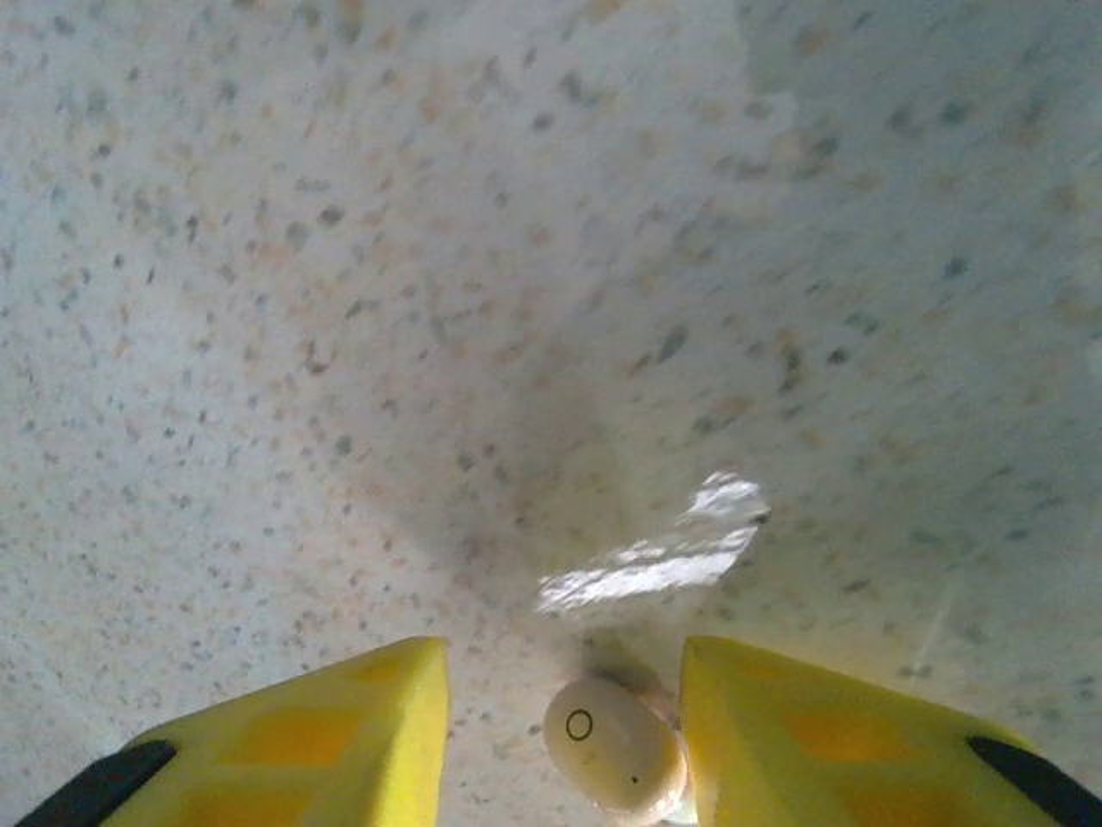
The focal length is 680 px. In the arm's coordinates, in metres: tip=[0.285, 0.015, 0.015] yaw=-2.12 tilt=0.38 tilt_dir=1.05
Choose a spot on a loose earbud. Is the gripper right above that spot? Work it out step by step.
Loose earbud: at (612, 745)
Going straight down, the gripper lands at: (582, 633)
Offset right in the picture ≈ 0.007 m
Offset up in the picture ≈ -0.010 m
Picture right, in the arm's axes = (cos(yaw), sin(yaw)) = (cos(-2.12), sin(-2.12)) = (-0.522, -0.853)
Picture up, in the arm's axes = (-sin(yaw), cos(yaw)) = (0.853, -0.522)
Move = offset right × picture right + offset up × picture up = 0.007 × (-0.522, -0.853) + (-0.010) × (0.853, -0.522) = (-0.012, -0.001) m
Target = tip + move = (0.285, 0.015) + (-0.012, -0.001) = (0.273, 0.014) m
Distance to move = √((-0.012)² + (-0.001)²) = 0.012 m
Lined up (within 0.02 m)? 0.012 < 0.02, so yes
